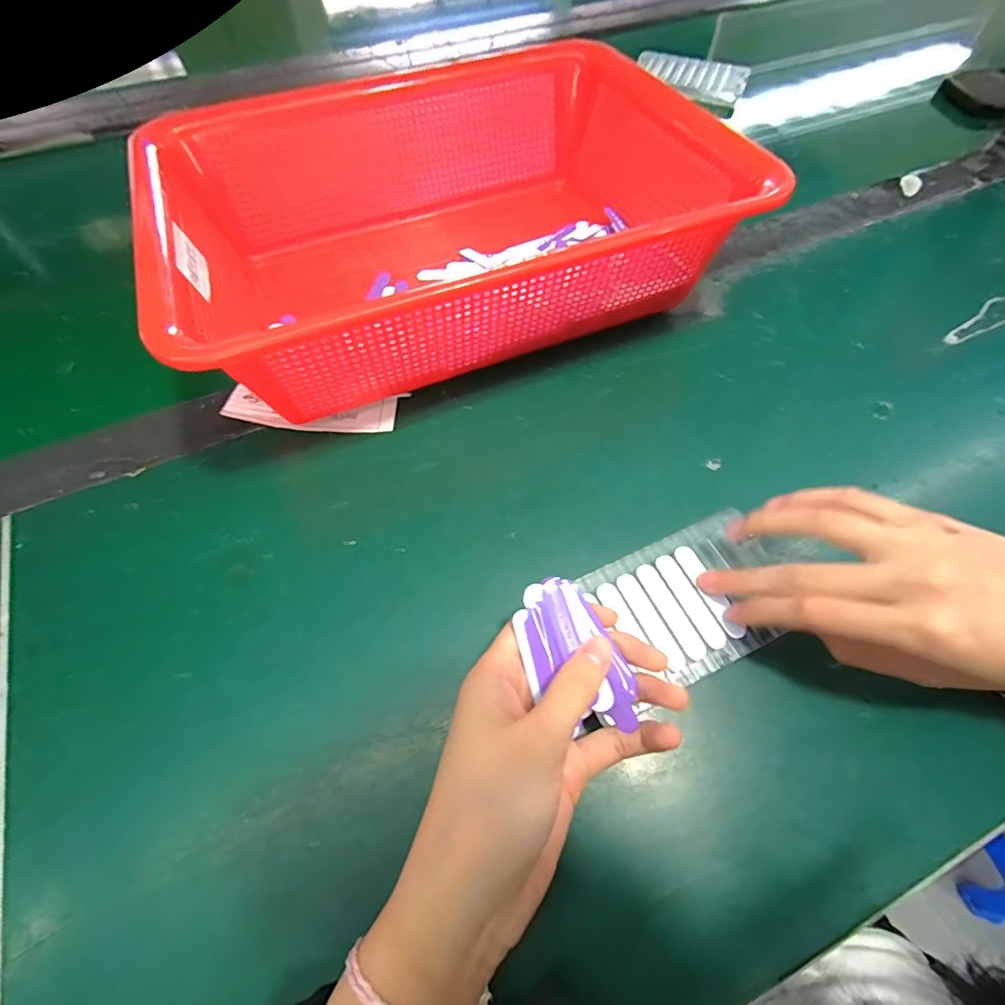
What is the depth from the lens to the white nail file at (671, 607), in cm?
24.4
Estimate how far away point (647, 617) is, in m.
0.24
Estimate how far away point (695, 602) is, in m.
0.24
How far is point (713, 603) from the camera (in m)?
0.25
